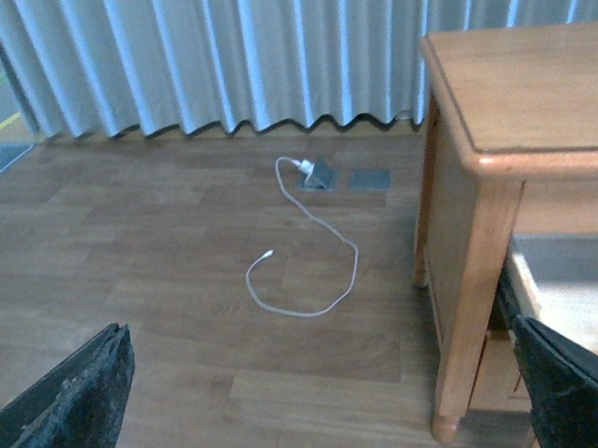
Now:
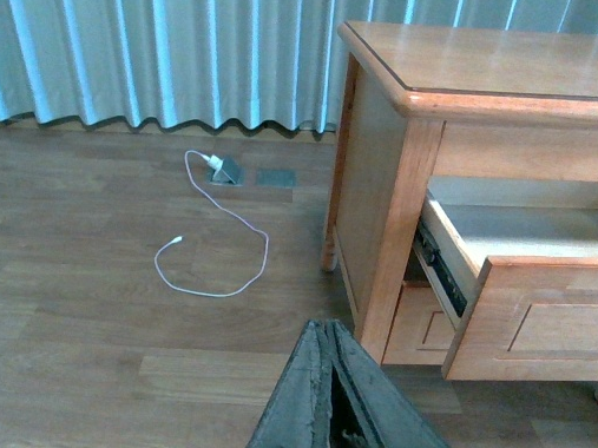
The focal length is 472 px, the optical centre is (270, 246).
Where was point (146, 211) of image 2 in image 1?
[240, 223]
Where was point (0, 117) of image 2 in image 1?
[111, 132]
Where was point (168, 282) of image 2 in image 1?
[258, 300]
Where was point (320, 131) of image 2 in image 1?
[417, 122]
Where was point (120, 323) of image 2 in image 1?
[214, 343]
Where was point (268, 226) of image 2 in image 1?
[359, 236]
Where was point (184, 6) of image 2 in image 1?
[271, 9]
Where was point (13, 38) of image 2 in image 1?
[117, 60]
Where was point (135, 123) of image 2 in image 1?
[229, 128]
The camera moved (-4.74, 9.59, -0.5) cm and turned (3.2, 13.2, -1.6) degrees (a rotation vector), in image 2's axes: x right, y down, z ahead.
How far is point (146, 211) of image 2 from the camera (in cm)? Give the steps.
Same point in image 1: (240, 223)
Lens distortion: small
Without the rotation = (240, 223) rotated by (-3.2, -13.2, 1.6) degrees = (128, 247)
Parallax in y = 247 - 211 = 36 px
Pixels from centre = 247 - 246 = 1 px
Depth = (focal length * move down - pixels from centre * move ahead) / parallax = (472 * 9.59 - 1 * (-0.5)) / 36 = (4526.48 - (-0.5)) / 36 = 4526.98 / 36 = 125.7 cm
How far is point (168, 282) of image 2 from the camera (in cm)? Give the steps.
Same point in image 1: (258, 300)
Lens distortion: small
Without the rotation = (258, 300) rotated by (-3.2, -13.2, 1.6) degrees = (144, 327)
Parallax in y = 327 - 282 = 45 px
Pixels from centre = 327 - 246 = 81 px
Depth = (focal length * move down - pixels from centre * move ahead) / parallax = (472 * 9.59 - 81 * (-0.5)) / 45 = (4526.48 - (-40.5)) / 45 = 4566.98 / 45 = 101.5 cm
